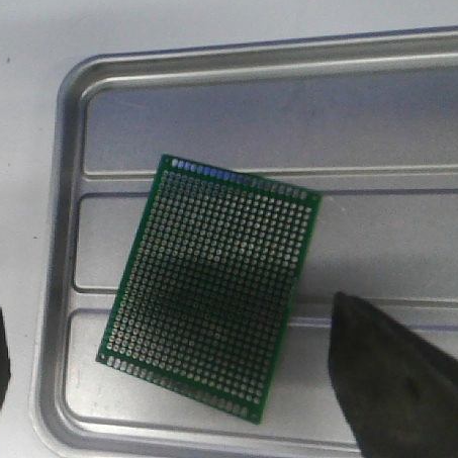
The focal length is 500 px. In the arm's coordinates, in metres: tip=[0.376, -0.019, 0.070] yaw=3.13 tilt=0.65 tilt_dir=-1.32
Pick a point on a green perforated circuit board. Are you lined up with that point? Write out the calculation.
Green perforated circuit board: pixel (210, 285)
Going straight down, the gripper lands at: (205, 339)
Gap right in the picture: about 0.003 m
Gap up in the picture: about 0.018 m
Picture right, in the arm's axes = (cos(yaw), sin(yaw)) = (cos(3.13), sin(3.13)) = (-1.000, 0.012)
Picture up, in the arm's axes = (-sin(yaw), cos(yaw)) = (-0.012, -1.000)
Move = gap right * picture right + gap up * picture up = 0.003 * (-1.000, 0.012) + 0.018 * (-0.012, -1.000) = (-0.003, -0.018) m
Goal = tip + move = (0.376, -0.019) + (-0.003, -0.018) = (0.373, -0.037) m
Distance to move = sqrt((-0.003)^2 + (-0.018)^2) = 0.018 m
Lined up (within 0.02 m)? 0.018 < 0.02, so yes
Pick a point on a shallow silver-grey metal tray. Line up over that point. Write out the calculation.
Shallow silver-grey metal tray: pixel (66, 276)
Going straight down, the gripper lands at: (205, 339)
Gap right in the picture: about -0.052 m
Gap up in the picture: about 0.024 m
Picture right, in the arm's axes = (cos(yaw), sin(yaw)) = (cos(3.13), sin(3.13)) = (-1.000, 0.012)
Picture up, in the arm's axes = (-sin(yaw), cos(yaw)) = (-0.012, -1.000)
Move = gap right * picture right + gap up * picture up = -0.052 * (-1.000, 0.012) + 0.024 * (-0.012, -1.000) = (0.052, -0.025) m
Goal = tip + move = (0.376, -0.019) + (0.052, -0.025) = (0.428, -0.044) m
Distance to move = sqrt(0.052^2 + (-0.025)^2) = 0.058 m
Lined up to begin with (within 0.02 m)? 0.058 >= 0.02, so no
